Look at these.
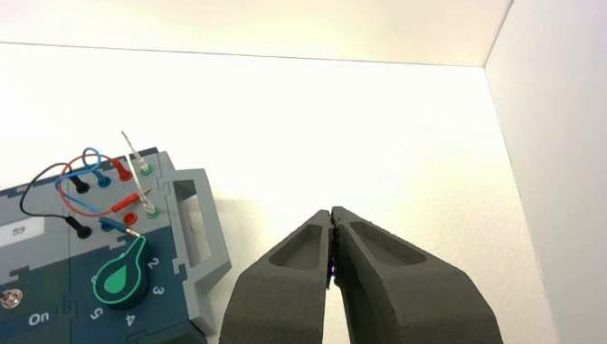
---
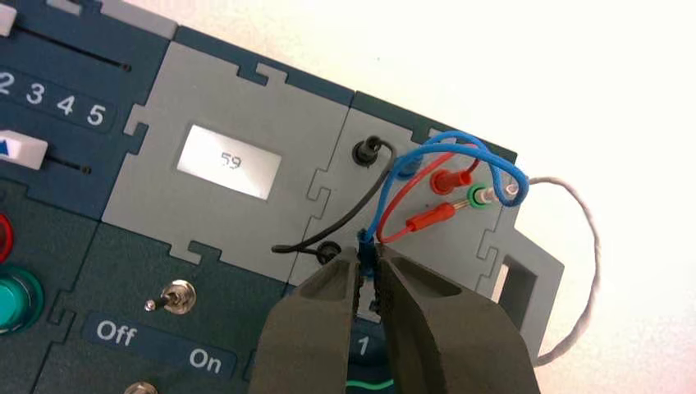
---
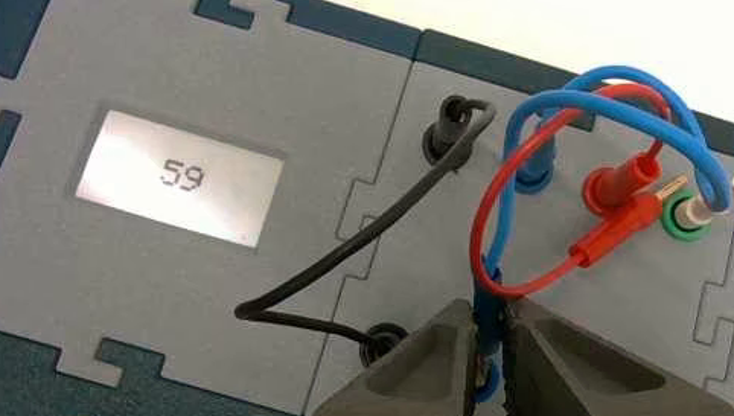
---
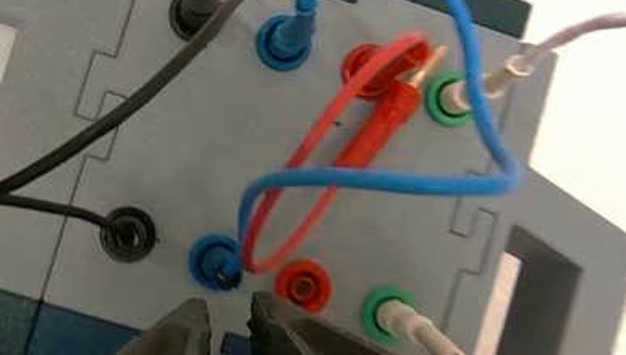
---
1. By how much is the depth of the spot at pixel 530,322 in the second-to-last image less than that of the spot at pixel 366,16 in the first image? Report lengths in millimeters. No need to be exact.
435 millimetres
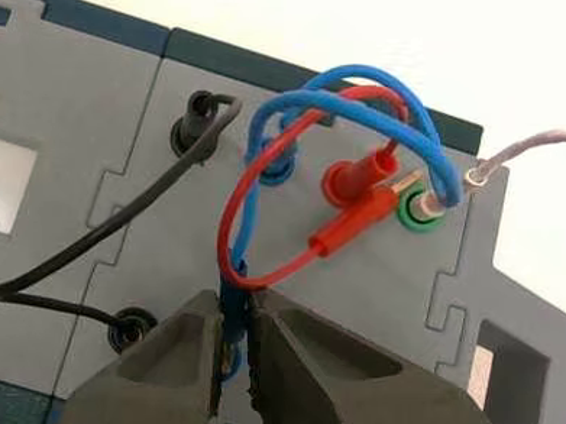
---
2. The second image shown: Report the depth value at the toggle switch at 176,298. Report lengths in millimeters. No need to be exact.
~173 millimetres
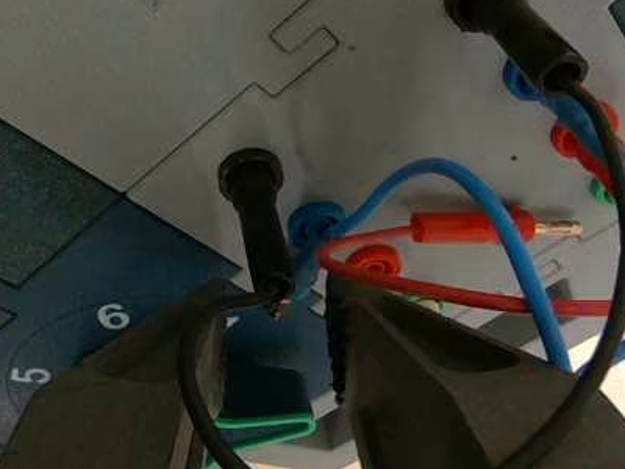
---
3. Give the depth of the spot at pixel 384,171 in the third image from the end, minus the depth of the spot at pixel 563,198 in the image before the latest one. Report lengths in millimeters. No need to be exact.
-106 millimetres
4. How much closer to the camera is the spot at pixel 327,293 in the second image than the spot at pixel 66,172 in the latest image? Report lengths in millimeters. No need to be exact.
37 millimetres
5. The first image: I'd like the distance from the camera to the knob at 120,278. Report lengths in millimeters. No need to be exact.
~352 millimetres
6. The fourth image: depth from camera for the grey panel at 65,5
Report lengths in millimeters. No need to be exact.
~164 millimetres
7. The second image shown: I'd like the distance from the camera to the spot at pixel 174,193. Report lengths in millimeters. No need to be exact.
~181 millimetres
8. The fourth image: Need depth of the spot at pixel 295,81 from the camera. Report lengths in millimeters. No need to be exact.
~178 millimetres
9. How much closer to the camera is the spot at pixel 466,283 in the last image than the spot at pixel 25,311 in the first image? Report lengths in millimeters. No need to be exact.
172 millimetres
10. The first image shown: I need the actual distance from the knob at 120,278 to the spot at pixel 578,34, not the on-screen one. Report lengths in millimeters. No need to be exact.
~533 millimetres
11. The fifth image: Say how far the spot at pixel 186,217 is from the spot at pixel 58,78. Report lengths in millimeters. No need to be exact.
~55 millimetres
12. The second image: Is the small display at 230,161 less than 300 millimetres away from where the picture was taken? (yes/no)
yes
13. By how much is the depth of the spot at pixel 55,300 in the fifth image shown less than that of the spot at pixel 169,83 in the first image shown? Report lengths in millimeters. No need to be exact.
377 millimetres
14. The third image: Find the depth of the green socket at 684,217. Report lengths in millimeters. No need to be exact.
~165 millimetres
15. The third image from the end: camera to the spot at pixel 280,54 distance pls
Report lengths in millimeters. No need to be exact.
~172 millimetres
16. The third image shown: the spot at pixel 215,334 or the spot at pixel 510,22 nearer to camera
the spot at pixel 215,334
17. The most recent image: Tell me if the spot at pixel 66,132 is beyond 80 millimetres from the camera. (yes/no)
yes
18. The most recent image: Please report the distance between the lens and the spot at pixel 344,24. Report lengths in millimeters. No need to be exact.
~119 millimetres
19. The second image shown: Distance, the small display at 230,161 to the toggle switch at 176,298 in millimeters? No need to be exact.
~74 millimetres
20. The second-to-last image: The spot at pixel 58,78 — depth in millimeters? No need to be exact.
~171 millimetres
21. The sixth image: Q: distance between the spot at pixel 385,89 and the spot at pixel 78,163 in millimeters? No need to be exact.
~63 millimetres
